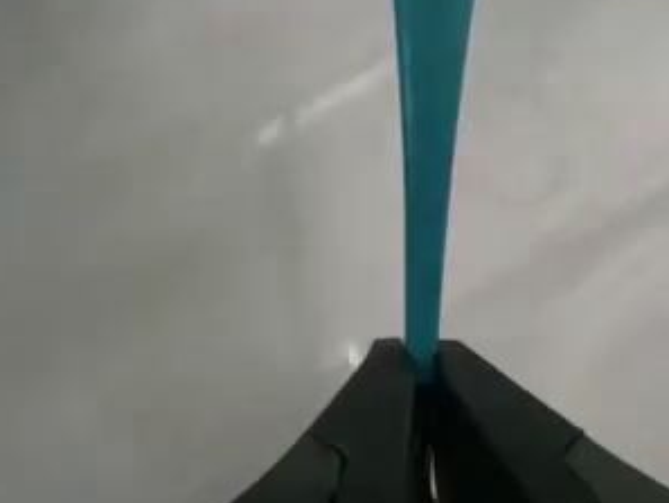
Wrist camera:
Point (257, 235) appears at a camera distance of 6.0 in.
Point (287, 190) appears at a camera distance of 6.1 in.
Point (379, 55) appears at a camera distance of 6.5 in.
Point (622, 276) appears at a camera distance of 6.7 in.
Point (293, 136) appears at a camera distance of 6.2 in.
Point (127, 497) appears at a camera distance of 5.5 in.
